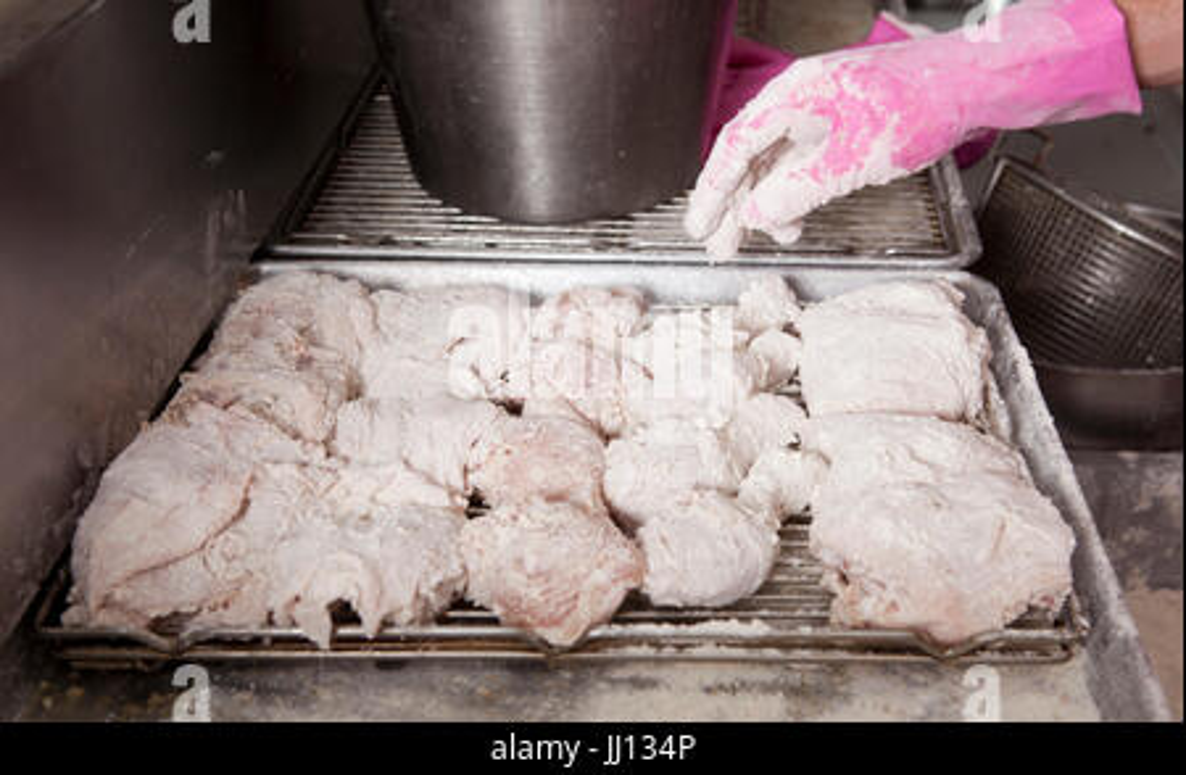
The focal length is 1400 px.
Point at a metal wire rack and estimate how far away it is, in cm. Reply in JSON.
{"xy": [628, 636], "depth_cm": 57.3}
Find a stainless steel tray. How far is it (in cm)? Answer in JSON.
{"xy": [647, 626], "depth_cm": 58.0}
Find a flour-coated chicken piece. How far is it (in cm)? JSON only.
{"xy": [309, 557], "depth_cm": 59.4}
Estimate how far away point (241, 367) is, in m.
0.678
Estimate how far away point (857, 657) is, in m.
0.581
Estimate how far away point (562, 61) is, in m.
0.714
